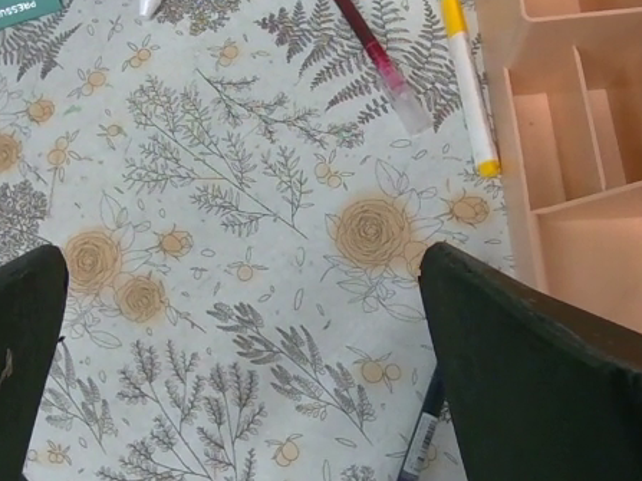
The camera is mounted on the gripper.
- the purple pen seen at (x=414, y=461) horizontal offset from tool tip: 85 millimeters right.
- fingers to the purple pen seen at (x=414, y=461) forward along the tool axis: 8 millimeters.
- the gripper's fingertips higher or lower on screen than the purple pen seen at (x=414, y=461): Higher.
